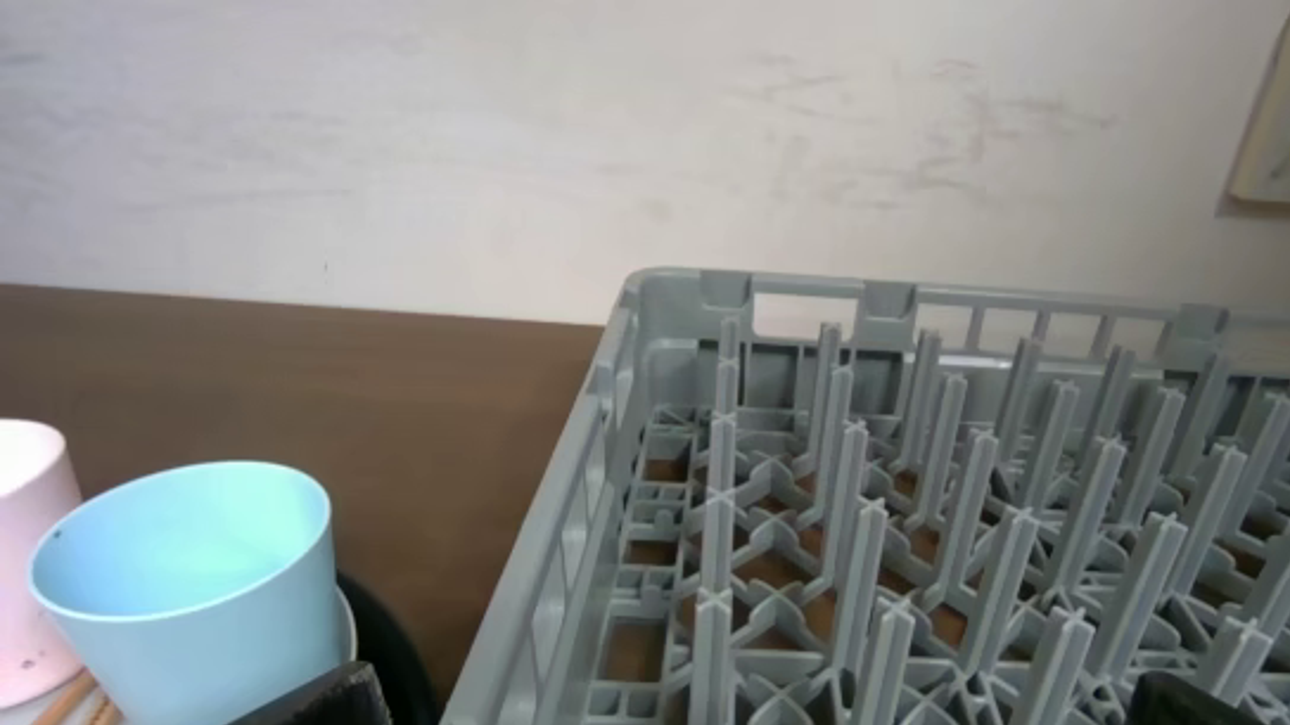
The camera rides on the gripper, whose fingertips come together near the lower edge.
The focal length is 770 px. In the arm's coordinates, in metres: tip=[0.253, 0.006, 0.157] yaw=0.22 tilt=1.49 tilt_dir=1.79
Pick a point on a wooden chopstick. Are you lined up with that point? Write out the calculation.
Wooden chopstick: at (55, 709)
Going straight down, the gripper lands: below the picture
Gap right in the picture ≈ -0.237 m
Gap up in the picture ≈ 0.118 m
Picture right, in the arm's axes = (cos(yaw), sin(yaw)) = (cos(0.22), sin(0.22)) = (0.976, 0.218)
Picture up, in the arm's axes = (-sin(yaw), cos(yaw)) = (-0.218, 0.976)
Move = gap right × picture right + gap up × picture up = -0.237 × (0.976, 0.218) + 0.118 × (-0.218, 0.976) = (-0.257, 0.064) m
New position = tip + move = (0.253, 0.006) + (-0.257, 0.064) = (-0.004, 0.070) m
Length of the move = √((-0.257)² + 0.064²) = 0.265 m
Lined up (within 0.02 m)? 0.265 ≥ 0.02, so no
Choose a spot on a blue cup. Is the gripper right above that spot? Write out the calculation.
Blue cup: at (181, 569)
Going straight down, the gripper lands: below the picture
Gap right in the picture ≈ -0.192 m
Gap up in the picture ≈ 0.137 m
Picture right, in the arm's axes = (cos(yaw), sin(yaw)) = (cos(0.22), sin(0.22)) = (0.976, 0.218)
Picture up, in the arm's axes = (-sin(yaw), cos(yaw)) = (-0.218, 0.976)
Move = gap right × picture right + gap up × picture up = -0.192 × (0.976, 0.218) + 0.137 × (-0.218, 0.976) = (-0.217, 0.092) m
New position = tip + move = (0.253, 0.006) + (-0.217, 0.092) = (0.036, 0.098) m
Length of the move = √((-0.217)² + 0.092²) = 0.236 m
Lined up (within 0.02 m)? 0.236 ≥ 0.02, so no
